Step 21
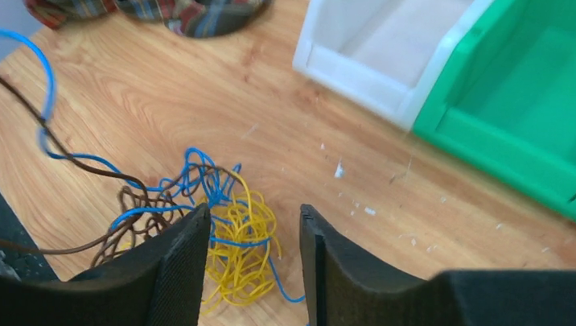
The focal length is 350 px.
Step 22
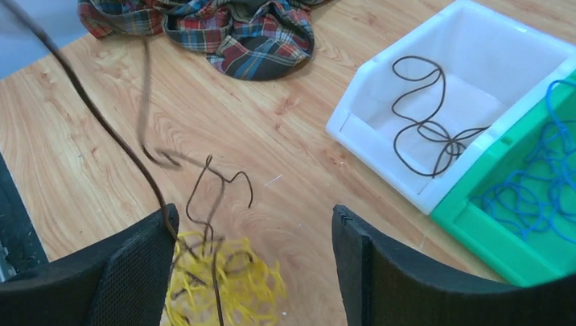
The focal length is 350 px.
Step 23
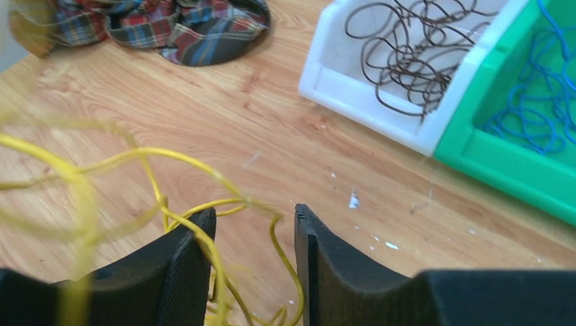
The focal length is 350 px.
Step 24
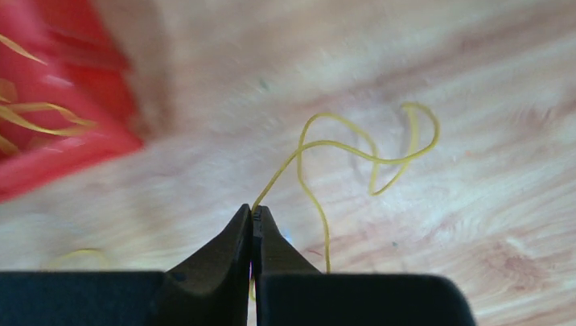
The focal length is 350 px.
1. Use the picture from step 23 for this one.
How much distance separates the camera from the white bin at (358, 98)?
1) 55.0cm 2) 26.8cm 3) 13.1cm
2
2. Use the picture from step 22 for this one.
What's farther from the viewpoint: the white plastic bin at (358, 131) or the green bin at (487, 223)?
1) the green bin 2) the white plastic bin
2
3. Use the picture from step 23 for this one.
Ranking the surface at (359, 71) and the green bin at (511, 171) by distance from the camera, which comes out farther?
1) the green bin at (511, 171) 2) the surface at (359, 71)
2
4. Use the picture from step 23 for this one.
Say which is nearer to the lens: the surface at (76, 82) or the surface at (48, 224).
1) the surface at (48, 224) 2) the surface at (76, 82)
1
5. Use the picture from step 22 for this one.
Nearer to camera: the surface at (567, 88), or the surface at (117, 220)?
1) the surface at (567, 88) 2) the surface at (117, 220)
1
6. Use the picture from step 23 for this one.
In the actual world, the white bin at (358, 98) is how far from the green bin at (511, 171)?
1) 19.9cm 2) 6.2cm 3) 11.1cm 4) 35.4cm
3
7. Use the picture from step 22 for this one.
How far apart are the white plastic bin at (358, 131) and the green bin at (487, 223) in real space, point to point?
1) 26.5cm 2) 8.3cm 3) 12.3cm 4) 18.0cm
3
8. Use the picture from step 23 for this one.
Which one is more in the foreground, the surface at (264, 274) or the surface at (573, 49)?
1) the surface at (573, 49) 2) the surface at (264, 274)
2
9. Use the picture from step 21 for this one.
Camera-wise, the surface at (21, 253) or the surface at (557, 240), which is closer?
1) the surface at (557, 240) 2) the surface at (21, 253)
1
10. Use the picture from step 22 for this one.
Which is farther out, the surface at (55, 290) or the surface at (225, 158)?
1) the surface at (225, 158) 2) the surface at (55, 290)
1
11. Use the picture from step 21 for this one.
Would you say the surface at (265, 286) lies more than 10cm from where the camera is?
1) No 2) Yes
2
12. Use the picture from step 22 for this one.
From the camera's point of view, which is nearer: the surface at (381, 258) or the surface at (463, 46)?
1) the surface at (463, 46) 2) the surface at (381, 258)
2
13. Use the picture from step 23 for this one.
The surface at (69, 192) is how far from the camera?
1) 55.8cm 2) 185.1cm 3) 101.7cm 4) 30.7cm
4
